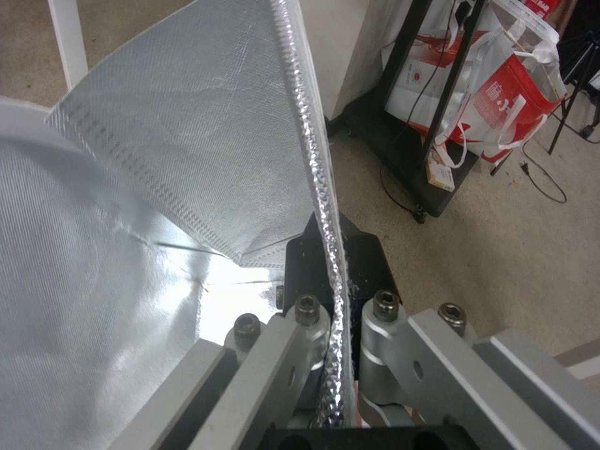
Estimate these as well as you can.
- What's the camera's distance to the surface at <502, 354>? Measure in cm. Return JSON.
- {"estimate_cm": 7.5}
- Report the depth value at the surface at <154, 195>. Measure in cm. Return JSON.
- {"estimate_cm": 17.7}
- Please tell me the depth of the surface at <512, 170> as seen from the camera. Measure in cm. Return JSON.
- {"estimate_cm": 125.5}
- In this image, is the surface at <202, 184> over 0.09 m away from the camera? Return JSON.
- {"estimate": true}
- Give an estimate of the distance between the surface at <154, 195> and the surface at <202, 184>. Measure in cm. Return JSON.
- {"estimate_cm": 2.8}
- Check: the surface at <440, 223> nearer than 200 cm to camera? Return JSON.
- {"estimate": true}
